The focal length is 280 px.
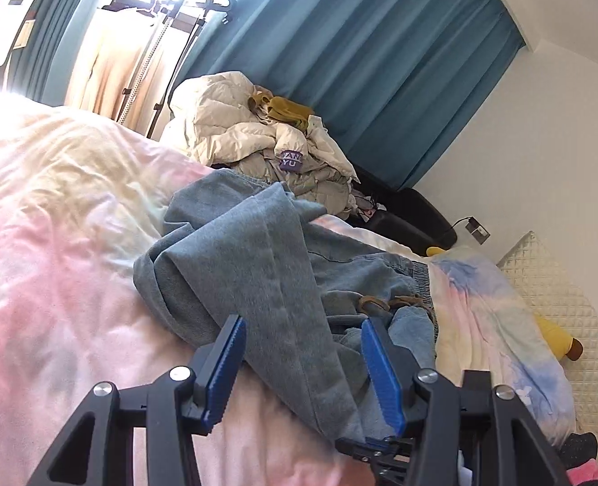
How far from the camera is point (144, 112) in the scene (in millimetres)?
1026

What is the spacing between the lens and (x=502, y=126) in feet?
4.519

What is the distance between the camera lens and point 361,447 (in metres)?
0.202

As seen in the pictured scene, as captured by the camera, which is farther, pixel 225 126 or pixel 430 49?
pixel 430 49

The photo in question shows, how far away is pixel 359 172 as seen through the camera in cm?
171.0

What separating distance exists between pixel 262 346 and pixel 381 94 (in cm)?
157.1

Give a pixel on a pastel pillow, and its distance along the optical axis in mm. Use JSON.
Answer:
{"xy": [483, 304], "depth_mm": 856}

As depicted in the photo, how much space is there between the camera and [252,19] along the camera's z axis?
0.977 meters

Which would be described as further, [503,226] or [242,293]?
[503,226]

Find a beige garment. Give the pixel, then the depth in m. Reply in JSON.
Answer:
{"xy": [108, 70], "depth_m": 0.766}

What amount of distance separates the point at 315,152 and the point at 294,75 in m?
0.525

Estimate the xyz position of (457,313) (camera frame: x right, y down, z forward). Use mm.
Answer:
(506, 220, 757)

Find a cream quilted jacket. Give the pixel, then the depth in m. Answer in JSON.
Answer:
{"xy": [235, 133], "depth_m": 0.942}

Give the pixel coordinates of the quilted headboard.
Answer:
[573, 304]

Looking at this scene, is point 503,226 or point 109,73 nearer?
point 109,73

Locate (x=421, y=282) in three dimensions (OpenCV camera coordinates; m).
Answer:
(0.309, 0.098, 0.645)

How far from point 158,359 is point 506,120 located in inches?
83.93

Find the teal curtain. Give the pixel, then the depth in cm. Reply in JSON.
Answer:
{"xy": [370, 56], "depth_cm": 125.1}

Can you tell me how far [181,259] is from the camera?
0.246m

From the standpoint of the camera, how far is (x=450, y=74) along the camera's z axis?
1.354 meters

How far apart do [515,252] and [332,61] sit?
138.6cm

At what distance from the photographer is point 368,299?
44.1 centimetres

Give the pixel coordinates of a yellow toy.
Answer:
(559, 336)
